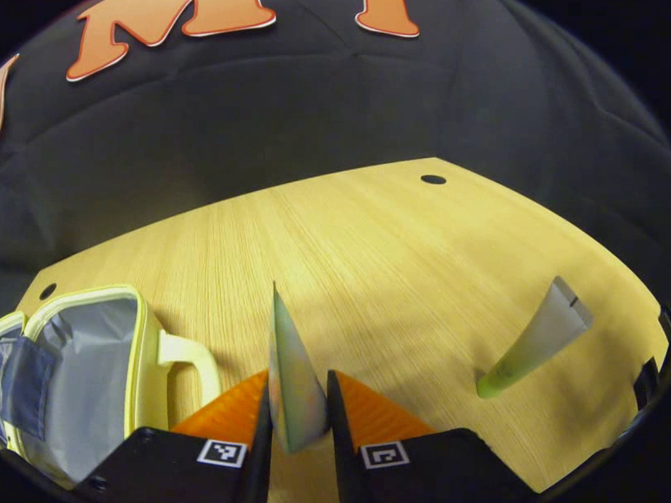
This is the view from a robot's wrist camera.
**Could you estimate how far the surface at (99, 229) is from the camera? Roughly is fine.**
38 cm

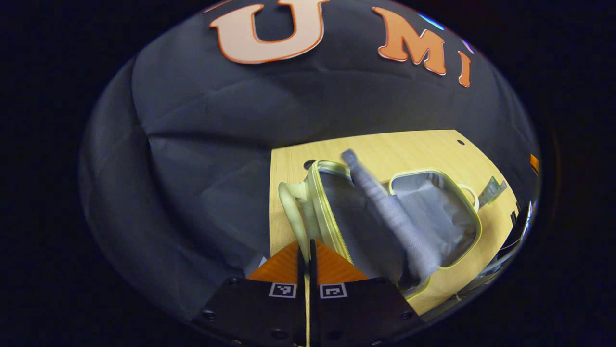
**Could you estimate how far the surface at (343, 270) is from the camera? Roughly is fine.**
8 cm

